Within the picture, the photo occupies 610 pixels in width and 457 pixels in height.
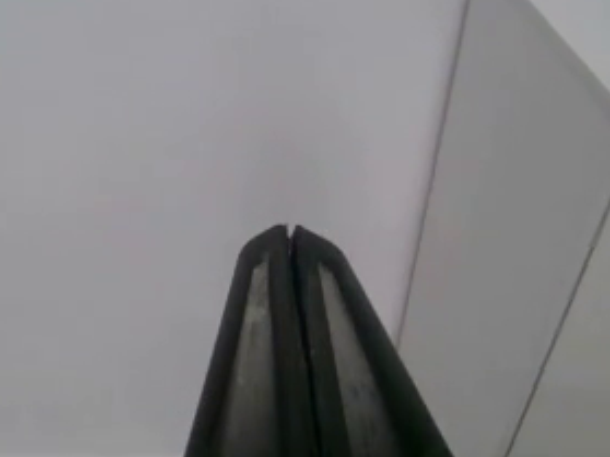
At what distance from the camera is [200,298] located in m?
0.73

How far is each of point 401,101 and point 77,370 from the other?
0.46 metres

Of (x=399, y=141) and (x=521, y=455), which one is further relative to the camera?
(x=399, y=141)

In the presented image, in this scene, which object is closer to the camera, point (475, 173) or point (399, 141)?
point (475, 173)

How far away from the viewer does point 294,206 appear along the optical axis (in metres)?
0.67

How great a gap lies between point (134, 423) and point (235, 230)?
1.052 feet

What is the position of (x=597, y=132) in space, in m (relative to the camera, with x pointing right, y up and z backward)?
(0.138, 0.045, -0.361)

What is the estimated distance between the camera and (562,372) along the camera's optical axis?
0.43m

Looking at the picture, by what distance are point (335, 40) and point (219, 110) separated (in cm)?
10.9

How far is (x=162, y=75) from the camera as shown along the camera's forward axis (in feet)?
1.90

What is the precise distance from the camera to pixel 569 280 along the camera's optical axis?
39.0 centimetres

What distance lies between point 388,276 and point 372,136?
0.16 metres

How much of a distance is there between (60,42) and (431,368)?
41.8cm

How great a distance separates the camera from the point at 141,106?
0.59 meters

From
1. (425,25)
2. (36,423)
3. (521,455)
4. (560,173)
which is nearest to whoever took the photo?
(560,173)

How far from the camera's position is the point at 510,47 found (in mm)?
472

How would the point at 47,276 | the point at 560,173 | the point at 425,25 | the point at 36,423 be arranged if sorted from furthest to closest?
the point at 36,423 > the point at 47,276 > the point at 425,25 > the point at 560,173

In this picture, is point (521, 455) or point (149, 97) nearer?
point (521, 455)

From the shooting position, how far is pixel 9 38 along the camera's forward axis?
1.800ft

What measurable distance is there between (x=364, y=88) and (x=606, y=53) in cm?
24.4

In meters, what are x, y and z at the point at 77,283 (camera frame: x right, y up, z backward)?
(-0.230, -0.055, -0.701)

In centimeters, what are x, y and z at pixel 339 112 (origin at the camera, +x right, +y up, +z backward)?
(2.7, 9.5, -61.1)

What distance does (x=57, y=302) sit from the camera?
716mm
